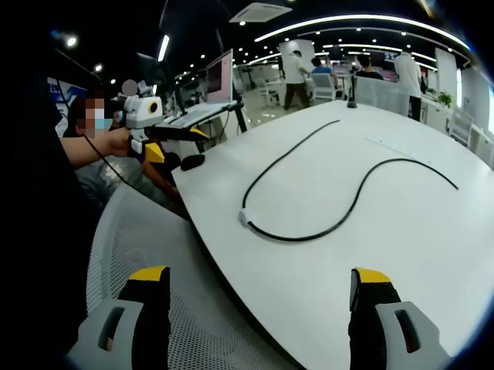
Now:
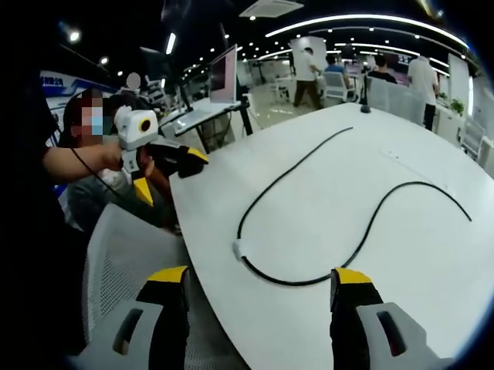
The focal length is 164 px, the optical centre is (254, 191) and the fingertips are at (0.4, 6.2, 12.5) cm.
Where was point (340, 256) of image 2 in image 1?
[334, 217]
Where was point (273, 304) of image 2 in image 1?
[278, 260]
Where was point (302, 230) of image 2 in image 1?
[299, 197]
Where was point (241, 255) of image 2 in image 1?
[247, 221]
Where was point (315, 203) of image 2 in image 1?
[308, 178]
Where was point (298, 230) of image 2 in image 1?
[295, 198]
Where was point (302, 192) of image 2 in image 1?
[297, 170]
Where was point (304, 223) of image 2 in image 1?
[300, 192]
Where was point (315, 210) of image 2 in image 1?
[309, 183]
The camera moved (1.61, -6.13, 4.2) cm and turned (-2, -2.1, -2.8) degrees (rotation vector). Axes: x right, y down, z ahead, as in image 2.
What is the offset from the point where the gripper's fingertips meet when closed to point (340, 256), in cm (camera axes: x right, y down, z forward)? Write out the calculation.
In image 1: (334, 217)
Lens distortion: too large to triangulate
Estimated depth ≈ 22.0 cm
Right of the camera ≈ 13.8 cm
Down from the camera ≈ 10.4 cm
Offset = (right, down, depth) − fingertips = (13.8, 10.4, 22.0) − (0.4, 6.2, 12.5) = (13.4, 4.2, 9.5) cm
Would closing now pinch that exact spot? no
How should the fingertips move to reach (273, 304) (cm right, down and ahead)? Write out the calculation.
In image 1: (278, 260)
Lens distortion: too large to triangulate
Estimated depth ≈ 19.0 cm
Right of the camera ≈ 2.7 cm
Down from the camera ≈ 15.9 cm
Offset = (right, down, depth) − fingertips = (2.7, 15.9, 19.0) − (0.4, 6.2, 12.5) = (2.3, 9.7, 6.5) cm
Would closing now pinch that exact spot? no
